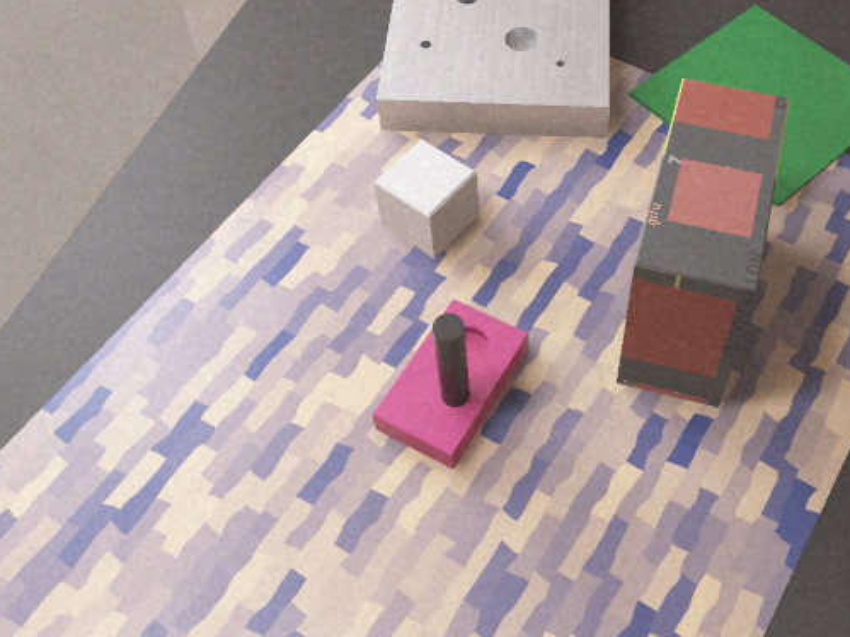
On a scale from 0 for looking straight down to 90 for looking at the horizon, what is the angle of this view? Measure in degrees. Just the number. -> 33
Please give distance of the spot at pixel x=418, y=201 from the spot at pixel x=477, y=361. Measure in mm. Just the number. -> 79
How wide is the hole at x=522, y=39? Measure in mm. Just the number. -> 19
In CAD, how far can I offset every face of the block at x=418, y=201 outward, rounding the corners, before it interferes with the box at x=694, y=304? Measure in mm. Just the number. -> 85
